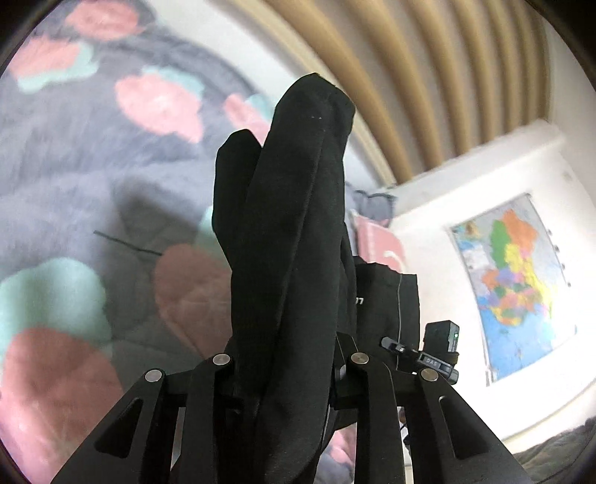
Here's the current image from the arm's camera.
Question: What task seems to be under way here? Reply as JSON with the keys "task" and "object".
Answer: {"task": "handling or folding a garment", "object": "black cloth"}

Question: Is the separation between the large black garment at <286, 230> and the camera under 42 millimetres?
Answer: no

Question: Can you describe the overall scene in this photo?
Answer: A black gripper is holding up a piece of black fabric in the middle of a wide-angle view. Behind it is a grey quilted bedcover with pink and pale green shapes, and a colourful map hangs on a white wall to the right. A ribbed, tan panel curves across the top.

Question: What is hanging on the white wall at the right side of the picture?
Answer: It is a colourful map with blue areas around its edges.

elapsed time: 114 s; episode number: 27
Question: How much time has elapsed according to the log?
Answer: The elapsed time is 114 s.

